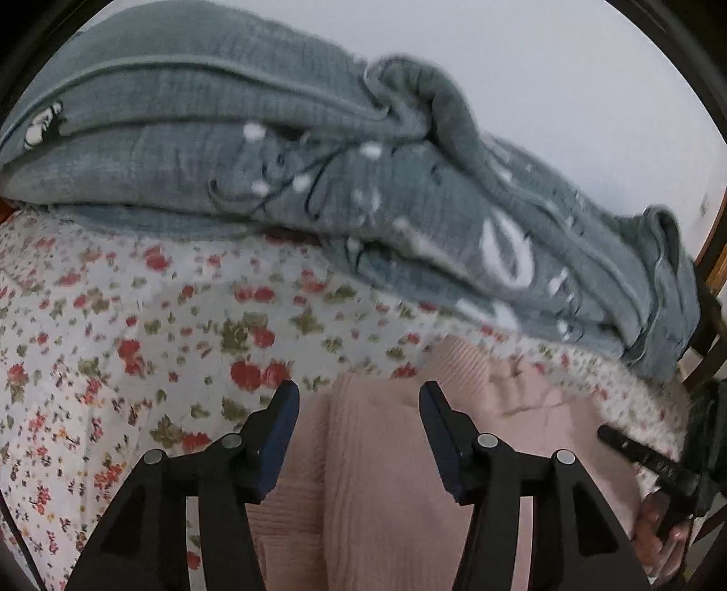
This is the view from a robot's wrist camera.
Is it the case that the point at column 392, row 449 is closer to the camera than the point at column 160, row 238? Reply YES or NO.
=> YES
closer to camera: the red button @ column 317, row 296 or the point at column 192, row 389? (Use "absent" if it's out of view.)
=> absent
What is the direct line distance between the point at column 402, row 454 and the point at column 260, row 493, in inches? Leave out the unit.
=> 3.8
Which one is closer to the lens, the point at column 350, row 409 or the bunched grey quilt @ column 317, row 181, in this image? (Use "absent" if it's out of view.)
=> point at column 350, row 409
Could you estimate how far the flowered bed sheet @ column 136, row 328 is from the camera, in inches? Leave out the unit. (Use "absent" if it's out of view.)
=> 6.2
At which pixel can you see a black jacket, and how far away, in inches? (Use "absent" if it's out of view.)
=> absent
